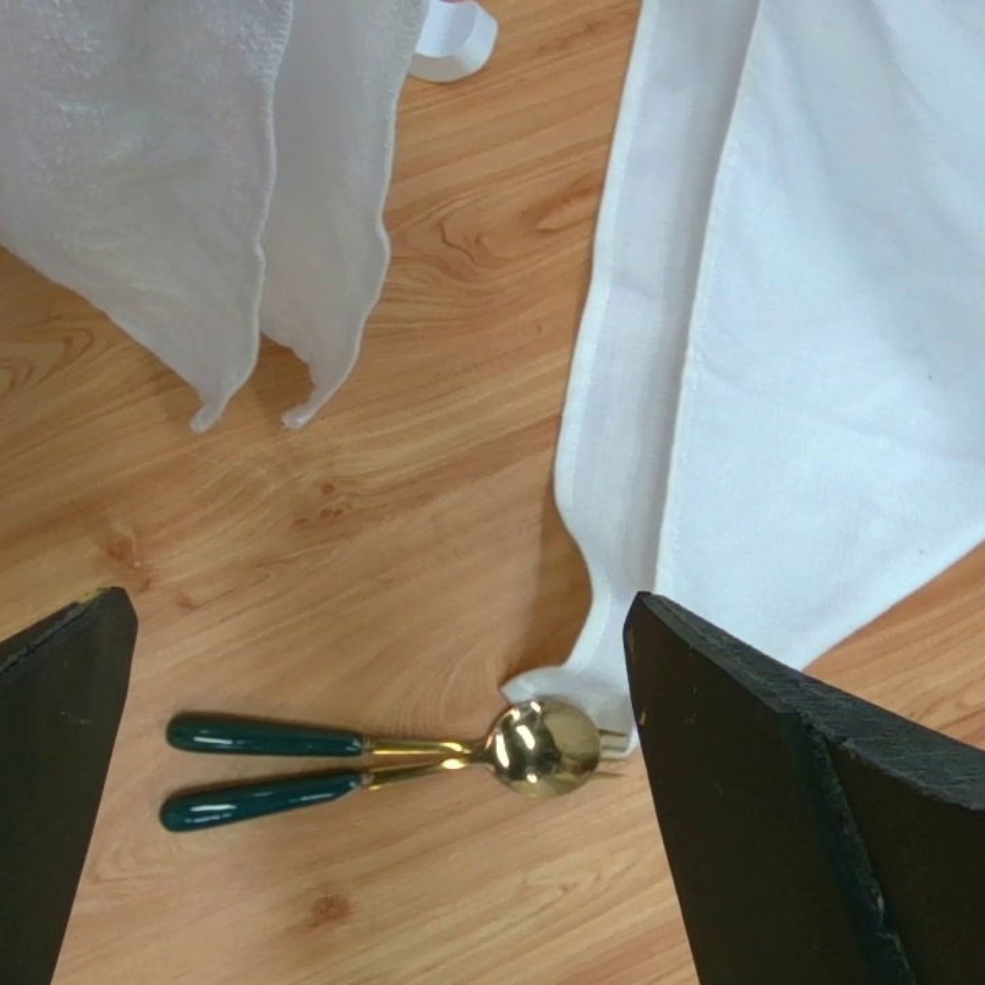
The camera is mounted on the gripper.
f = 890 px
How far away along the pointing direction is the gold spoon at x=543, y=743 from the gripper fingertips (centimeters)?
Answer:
8.7 centimetres
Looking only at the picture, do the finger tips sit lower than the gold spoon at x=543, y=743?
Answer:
no
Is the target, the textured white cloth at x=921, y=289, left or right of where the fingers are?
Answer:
right
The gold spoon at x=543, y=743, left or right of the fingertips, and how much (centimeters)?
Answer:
right by 7.0 centimetres
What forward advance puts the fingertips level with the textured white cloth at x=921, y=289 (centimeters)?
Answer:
28.0 centimetres
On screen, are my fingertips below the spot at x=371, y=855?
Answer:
no
